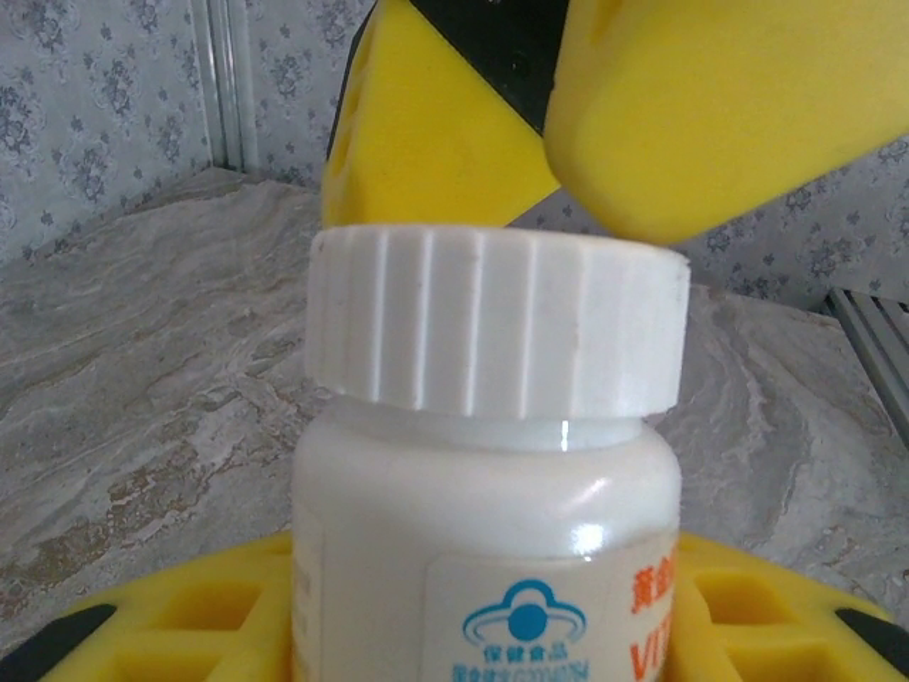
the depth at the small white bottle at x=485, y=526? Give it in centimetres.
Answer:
Close to 4.5 centimetres.
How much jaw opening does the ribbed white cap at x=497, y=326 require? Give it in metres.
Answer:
The ribbed white cap at x=497, y=326: about 0.015 metres.
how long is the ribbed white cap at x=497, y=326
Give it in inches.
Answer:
Roughly 1.5 inches at its longest.
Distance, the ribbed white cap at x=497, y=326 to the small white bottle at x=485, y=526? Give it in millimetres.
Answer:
Somewhere around 16 millimetres.
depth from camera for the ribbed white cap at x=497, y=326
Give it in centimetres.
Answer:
4.5 centimetres.
